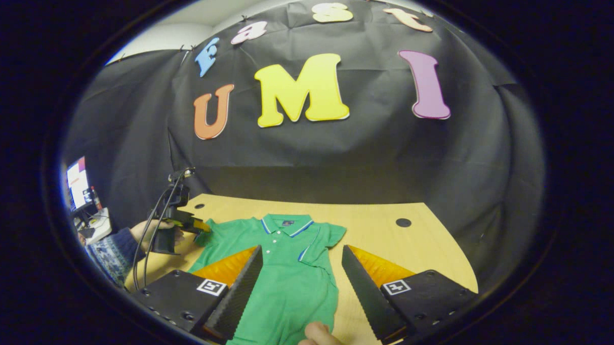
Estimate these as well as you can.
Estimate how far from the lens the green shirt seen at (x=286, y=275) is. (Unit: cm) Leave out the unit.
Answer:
27.8
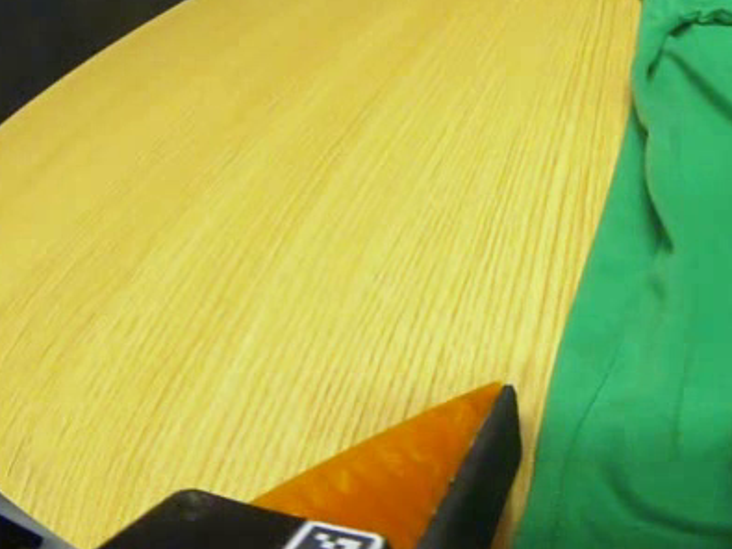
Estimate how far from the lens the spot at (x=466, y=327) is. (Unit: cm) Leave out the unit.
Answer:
18.9
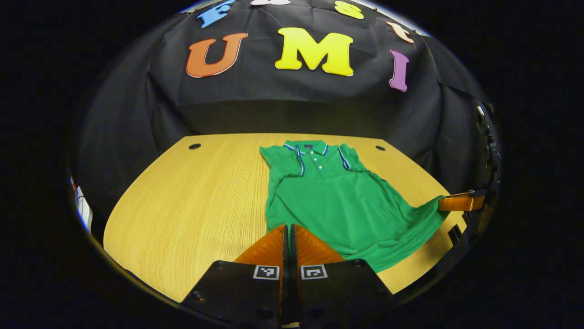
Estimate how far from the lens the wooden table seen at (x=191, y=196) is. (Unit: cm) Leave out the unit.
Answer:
26.7
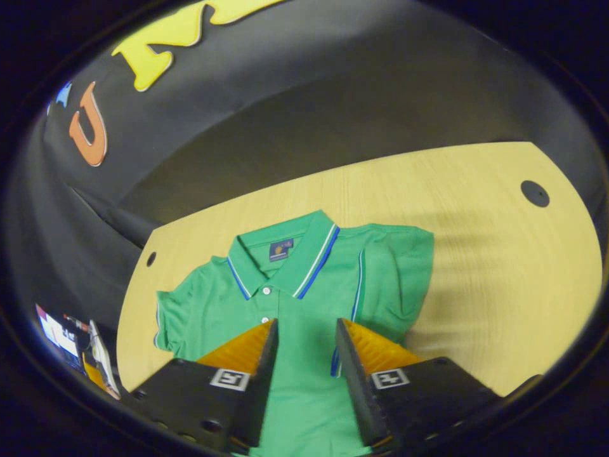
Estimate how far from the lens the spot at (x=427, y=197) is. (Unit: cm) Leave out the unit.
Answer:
21.7
